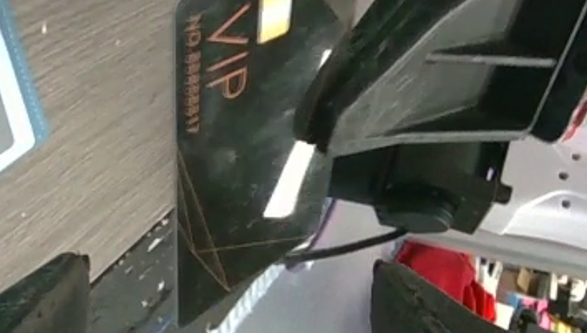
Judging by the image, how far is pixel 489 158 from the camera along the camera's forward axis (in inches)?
18.93

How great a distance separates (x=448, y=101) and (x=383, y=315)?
0.091 meters

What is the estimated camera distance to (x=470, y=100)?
0.708ft

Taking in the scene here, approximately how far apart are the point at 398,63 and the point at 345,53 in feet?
0.042

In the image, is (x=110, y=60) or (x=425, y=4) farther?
(x=110, y=60)

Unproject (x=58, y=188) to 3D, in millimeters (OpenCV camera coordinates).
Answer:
(-105, 10, 312)

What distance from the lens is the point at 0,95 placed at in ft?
0.850

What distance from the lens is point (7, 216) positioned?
0.285m

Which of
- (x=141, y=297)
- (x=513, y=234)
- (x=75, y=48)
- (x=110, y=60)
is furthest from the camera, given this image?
(x=513, y=234)

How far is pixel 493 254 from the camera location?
1.706 feet

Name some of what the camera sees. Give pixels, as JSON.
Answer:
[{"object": "dark VIP card", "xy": [246, 146]}]

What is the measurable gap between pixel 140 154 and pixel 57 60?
0.269ft

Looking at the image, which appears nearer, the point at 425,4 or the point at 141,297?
the point at 425,4

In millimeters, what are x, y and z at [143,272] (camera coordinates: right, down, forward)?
(-82, 58, 386)

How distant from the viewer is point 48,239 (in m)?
0.312

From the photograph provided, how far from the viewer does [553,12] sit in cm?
20.5

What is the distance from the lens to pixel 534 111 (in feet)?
0.704

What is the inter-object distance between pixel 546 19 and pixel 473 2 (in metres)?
0.038
